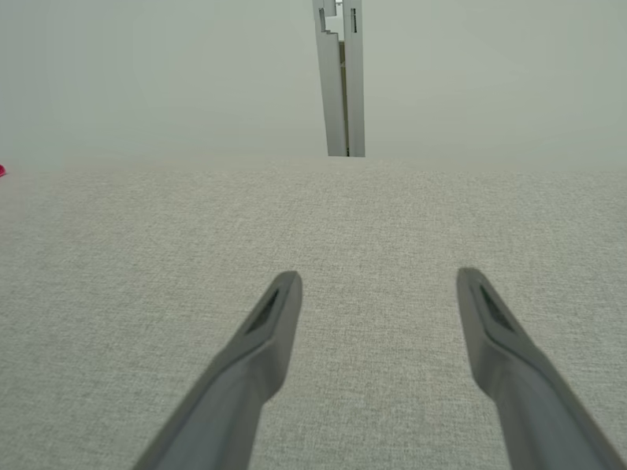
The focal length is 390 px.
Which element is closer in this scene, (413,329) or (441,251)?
(413,329)

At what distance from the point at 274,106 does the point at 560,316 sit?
66.7cm

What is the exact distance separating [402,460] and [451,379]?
0.162 ft

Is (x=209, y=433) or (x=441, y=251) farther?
(x=441, y=251)

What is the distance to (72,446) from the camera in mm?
196

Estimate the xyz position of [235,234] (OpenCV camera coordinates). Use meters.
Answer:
(-0.062, 0.000, 0.323)

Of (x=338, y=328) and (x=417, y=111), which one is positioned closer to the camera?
(x=338, y=328)

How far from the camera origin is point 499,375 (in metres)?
0.074

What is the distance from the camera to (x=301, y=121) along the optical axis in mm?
774

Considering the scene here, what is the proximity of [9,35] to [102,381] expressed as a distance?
0.912m

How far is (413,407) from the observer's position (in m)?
0.185

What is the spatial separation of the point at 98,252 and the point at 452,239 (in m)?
0.275

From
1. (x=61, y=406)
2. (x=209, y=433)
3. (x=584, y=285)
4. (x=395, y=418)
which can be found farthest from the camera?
(x=584, y=285)

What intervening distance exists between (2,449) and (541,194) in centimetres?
42.1

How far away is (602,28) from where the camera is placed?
56.0 cm

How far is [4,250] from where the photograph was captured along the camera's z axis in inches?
13.45

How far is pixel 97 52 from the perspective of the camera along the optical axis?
803mm

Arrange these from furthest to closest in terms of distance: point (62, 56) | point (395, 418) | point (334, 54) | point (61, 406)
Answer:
point (62, 56), point (334, 54), point (61, 406), point (395, 418)

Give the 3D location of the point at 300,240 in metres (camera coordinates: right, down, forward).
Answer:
(-0.010, 0.005, 0.306)

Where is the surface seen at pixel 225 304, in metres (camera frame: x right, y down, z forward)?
(-0.056, 0.045, 0.257)

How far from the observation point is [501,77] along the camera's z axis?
2.098 feet

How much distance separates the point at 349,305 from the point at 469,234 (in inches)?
4.74

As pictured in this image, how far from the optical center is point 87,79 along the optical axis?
0.841 metres
